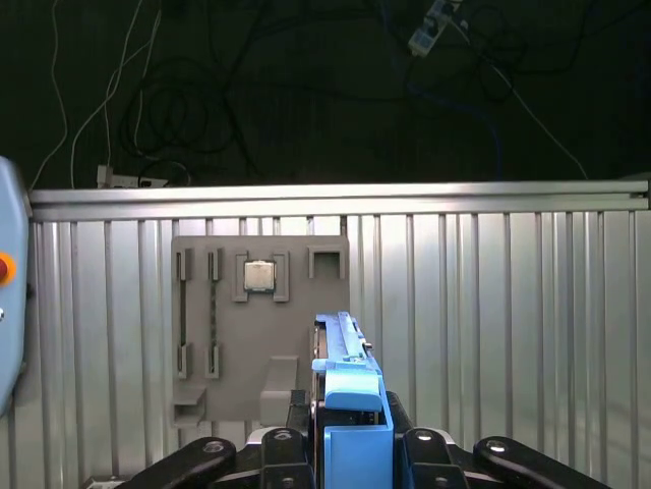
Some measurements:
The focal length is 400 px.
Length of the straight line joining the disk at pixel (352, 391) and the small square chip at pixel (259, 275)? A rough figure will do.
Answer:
roughly 34 cm
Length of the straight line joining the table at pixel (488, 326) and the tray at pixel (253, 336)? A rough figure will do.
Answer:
roughly 28 cm
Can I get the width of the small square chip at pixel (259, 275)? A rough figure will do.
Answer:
Probably around 3 cm.
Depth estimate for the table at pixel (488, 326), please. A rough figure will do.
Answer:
Estimated at 49 cm.
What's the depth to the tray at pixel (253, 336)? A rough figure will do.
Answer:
47 cm or so.
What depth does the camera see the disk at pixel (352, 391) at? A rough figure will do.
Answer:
Estimated at 13 cm.
